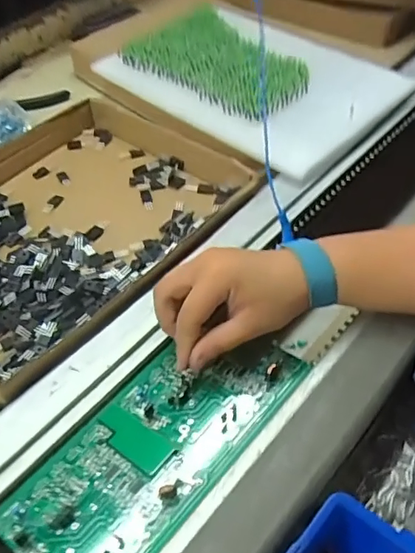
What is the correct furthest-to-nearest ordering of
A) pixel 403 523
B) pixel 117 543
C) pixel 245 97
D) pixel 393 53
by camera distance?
pixel 393 53
pixel 245 97
pixel 403 523
pixel 117 543

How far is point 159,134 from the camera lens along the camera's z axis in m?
0.55

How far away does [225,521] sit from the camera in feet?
0.86

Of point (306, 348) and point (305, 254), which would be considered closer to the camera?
point (305, 254)

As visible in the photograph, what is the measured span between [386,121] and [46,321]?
0.41 m

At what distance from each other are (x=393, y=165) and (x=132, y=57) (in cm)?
40.4

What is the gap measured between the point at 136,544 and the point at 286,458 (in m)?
0.10

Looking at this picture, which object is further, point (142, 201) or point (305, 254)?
point (142, 201)

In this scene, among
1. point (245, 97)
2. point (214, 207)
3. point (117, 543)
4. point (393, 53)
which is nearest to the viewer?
point (117, 543)

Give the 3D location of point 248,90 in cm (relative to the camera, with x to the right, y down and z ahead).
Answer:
(4.2, -19.5, 57.1)

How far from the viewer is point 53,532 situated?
0.884ft

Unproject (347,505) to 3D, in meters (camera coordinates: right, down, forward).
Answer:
(0.077, 0.126, 0.261)

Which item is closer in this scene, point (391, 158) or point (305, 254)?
point (305, 254)

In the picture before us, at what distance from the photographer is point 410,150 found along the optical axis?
77.4 cm

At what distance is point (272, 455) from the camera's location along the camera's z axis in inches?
11.47

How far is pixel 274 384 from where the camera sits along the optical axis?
343 millimetres

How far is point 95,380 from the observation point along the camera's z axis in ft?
1.11

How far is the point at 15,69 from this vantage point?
706mm

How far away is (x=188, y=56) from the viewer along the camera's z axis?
61.7 cm

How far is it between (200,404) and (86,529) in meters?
0.11

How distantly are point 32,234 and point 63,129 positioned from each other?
159 millimetres

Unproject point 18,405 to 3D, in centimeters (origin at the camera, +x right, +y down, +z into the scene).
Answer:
(-13.1, 8.9, 32.3)

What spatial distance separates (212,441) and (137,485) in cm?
5.6
